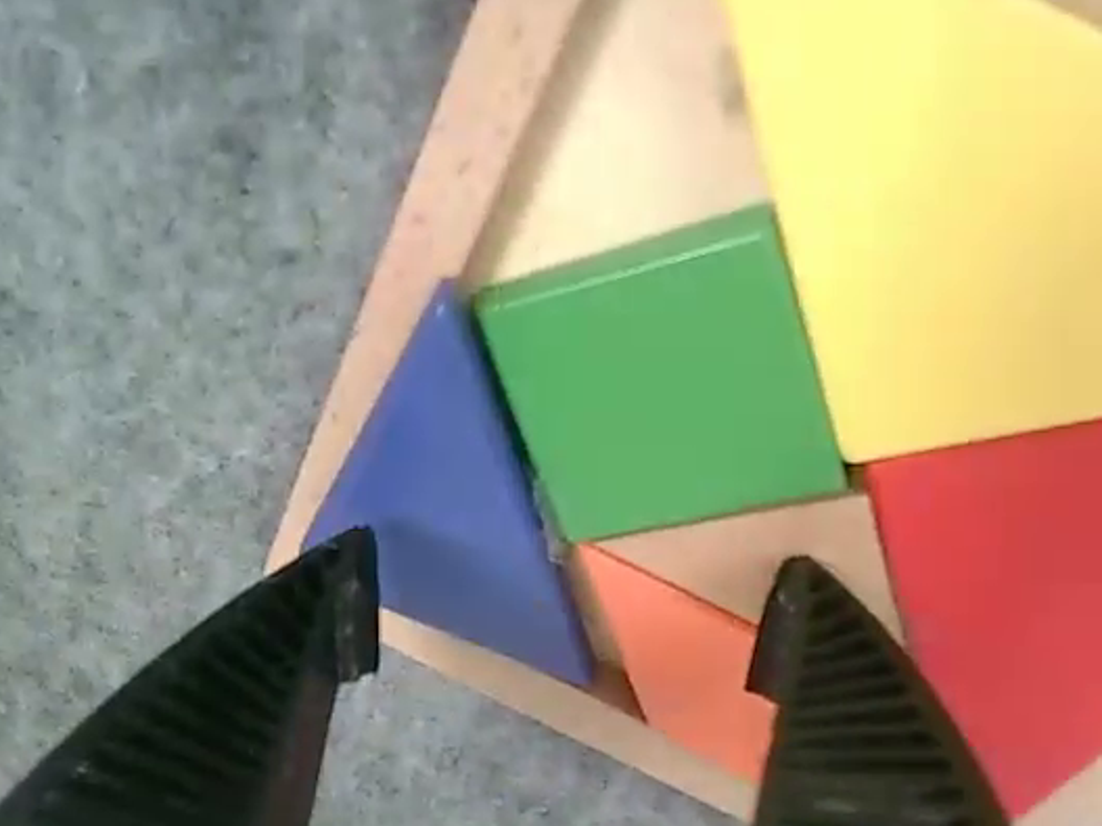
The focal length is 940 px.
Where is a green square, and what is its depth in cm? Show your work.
Pixel: (663, 383)
Edge pixels: (516, 427), (808, 346)
Apparent size = sqrt((808 - 516)^2 + (427 - 346)^2) = 303 px
Real size: about 3.5 cm
Depth = focal length * real size / apparent size = 940 * 3.5 / 303 = 10.9 cm
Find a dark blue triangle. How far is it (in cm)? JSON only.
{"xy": [444, 498], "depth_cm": 12.4}
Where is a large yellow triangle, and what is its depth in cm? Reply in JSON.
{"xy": [893, 224], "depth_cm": 9.6}
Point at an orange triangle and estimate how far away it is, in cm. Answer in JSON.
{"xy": [695, 651], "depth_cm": 12.7}
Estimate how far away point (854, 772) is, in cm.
8.6
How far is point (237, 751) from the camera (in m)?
0.09
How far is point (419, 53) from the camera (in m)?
0.11
